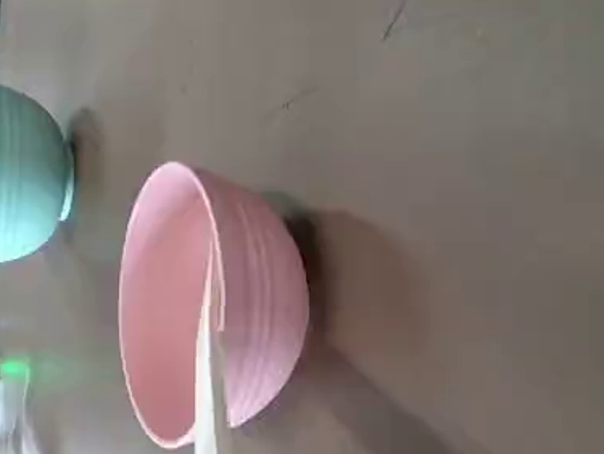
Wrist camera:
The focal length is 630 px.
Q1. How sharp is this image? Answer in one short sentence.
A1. The image is rather soft and slightly blurry.

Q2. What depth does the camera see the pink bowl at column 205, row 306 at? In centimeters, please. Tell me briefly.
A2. The distance from the camera to the pink bowl at column 205, row 306 is 21.1 cm.

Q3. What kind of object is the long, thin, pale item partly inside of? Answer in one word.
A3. Bowl

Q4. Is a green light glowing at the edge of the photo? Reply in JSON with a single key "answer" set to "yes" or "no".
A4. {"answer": "yes"}

